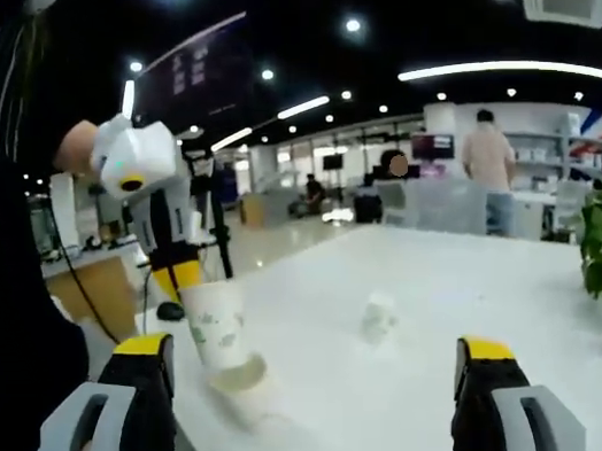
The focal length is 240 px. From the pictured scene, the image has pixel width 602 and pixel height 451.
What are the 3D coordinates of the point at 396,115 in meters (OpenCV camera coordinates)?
(2.153, -2.539, 4.859)

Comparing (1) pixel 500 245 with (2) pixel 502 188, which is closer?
(1) pixel 500 245

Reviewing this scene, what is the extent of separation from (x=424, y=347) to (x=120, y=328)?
2.167m

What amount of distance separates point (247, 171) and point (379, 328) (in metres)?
5.408

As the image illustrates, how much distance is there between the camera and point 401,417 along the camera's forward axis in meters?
0.221

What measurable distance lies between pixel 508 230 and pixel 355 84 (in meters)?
3.608

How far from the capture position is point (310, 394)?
29.3 cm

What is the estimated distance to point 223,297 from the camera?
0.200 meters

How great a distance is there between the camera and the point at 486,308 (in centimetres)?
40.0

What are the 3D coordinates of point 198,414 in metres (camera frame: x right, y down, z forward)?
(-0.154, 0.272, 0.251)

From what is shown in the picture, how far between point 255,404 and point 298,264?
25.45 inches

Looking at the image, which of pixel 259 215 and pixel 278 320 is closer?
pixel 278 320

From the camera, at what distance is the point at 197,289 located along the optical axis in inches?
7.64

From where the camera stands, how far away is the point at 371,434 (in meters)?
0.205

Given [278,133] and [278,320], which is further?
[278,133]

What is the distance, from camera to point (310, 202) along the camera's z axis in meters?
5.330

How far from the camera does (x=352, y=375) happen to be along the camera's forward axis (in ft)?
1.049

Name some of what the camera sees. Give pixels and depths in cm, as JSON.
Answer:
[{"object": "white table", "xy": [392, 412], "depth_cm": 23.3}]
